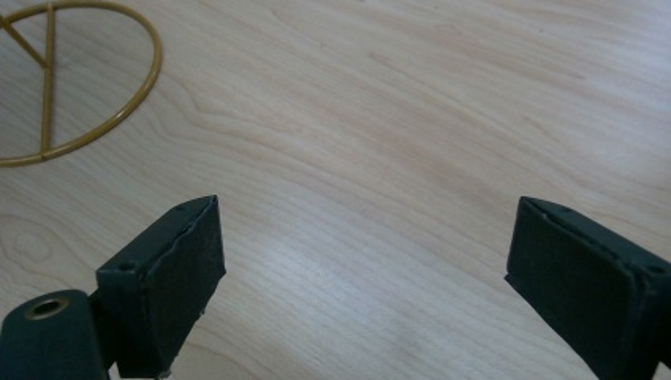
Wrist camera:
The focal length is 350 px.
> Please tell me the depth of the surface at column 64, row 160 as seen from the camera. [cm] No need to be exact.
About 21 cm.
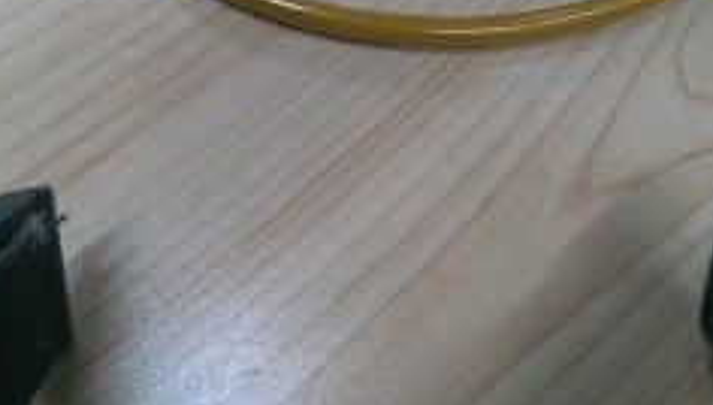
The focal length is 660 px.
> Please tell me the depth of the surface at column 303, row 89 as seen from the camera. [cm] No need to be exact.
About 11 cm.
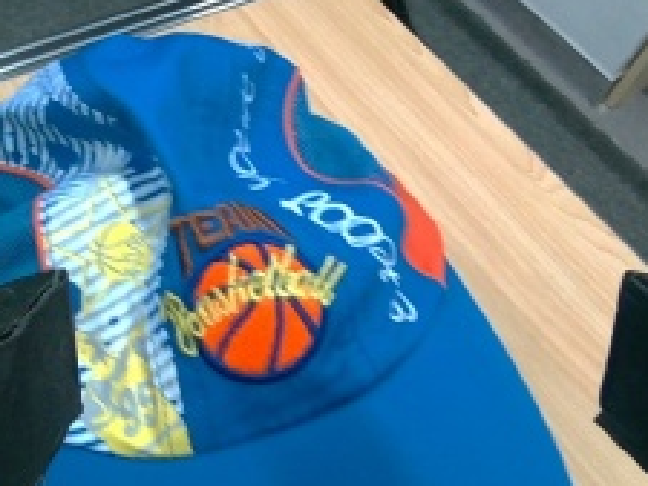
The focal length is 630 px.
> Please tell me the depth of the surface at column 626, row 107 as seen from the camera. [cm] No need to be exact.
About 160 cm.
